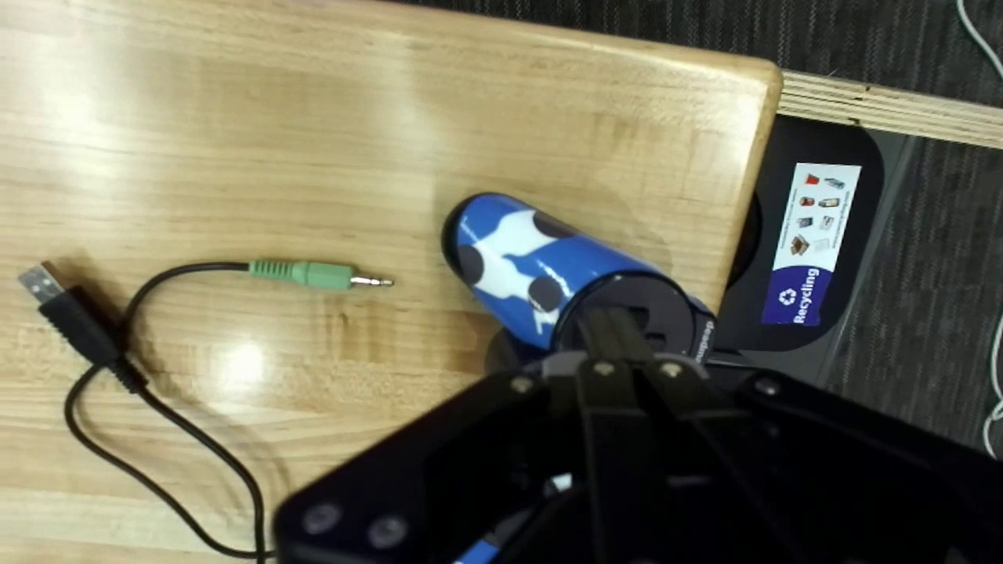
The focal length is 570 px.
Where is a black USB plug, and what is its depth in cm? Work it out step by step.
Pixel: (88, 330)
Opposite edges: (69, 343), (103, 311)
Span in pixels = √((103 - 69)² + (343 - 311)²) = 47 px
Real span ≈ 1.6 cm
Distance = focal length × real span / span in pixels = 570 × 1.6 / 47 = 19.4 cm
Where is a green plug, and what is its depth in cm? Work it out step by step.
Pixel: (318, 275)
Opposite edges: (249, 267), (392, 283)
Span in pixels = √((392 - 249)² + (283 - 267)²) = 144 px
Real span ≈ 5.1 cm
Distance = focal length × real span / span in pixels = 570 × 5.1 / 144 = 20.2 cm
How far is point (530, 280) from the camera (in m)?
0.17
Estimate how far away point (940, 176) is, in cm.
124.4
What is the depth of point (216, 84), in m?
0.19
